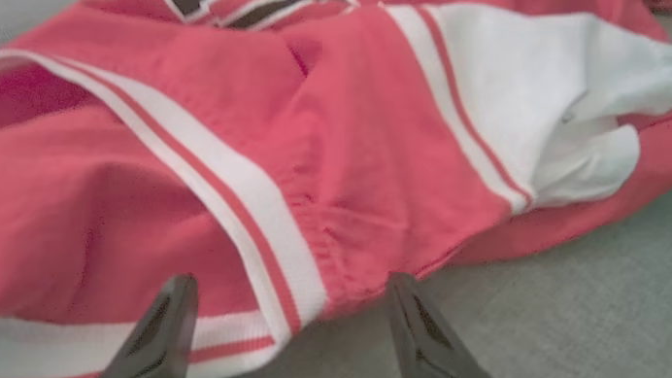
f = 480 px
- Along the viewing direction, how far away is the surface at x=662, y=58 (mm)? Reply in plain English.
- From the lens, the surface at x=662, y=58 is about 181 millimeters away.
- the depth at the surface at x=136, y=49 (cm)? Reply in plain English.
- The z-distance from the camera to the surface at x=136, y=49 is 14.2 centimeters.
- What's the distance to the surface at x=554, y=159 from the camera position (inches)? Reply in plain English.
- The surface at x=554, y=159 sits 6.1 inches from the camera.
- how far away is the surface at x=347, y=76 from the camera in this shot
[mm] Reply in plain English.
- From where the picture was taken, the surface at x=347, y=76 is about 133 millimeters away.
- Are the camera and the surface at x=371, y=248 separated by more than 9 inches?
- no
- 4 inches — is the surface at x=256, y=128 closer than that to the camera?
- no
